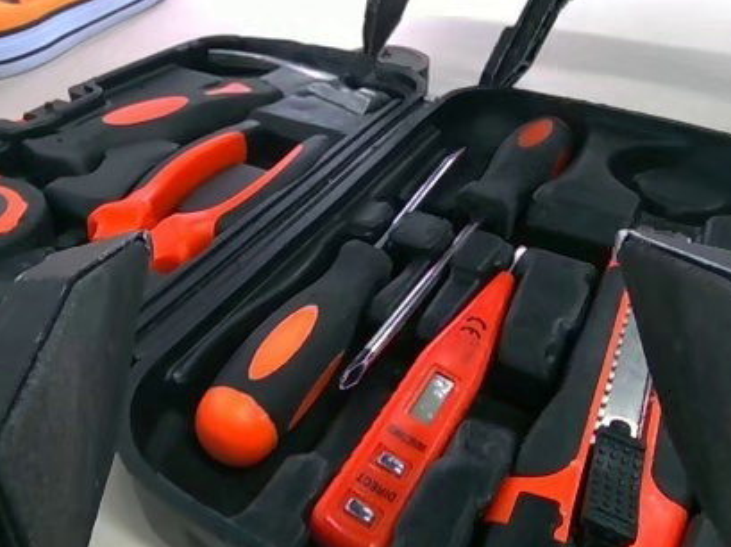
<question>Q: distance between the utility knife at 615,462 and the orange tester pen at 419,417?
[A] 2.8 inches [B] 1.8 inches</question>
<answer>[B] 1.8 inches</answer>
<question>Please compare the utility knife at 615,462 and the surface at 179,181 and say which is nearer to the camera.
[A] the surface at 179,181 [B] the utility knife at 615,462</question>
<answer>[B] the utility knife at 615,462</answer>
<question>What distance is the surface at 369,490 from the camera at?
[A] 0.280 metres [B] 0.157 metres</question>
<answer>[B] 0.157 metres</answer>
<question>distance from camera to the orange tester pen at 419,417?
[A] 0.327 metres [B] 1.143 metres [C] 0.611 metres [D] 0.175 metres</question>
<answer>[D] 0.175 metres</answer>
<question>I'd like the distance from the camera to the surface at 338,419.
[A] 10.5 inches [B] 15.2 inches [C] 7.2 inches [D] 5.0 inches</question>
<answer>[C] 7.2 inches</answer>
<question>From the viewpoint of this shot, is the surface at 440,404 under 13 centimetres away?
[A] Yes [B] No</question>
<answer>[B] No</answer>
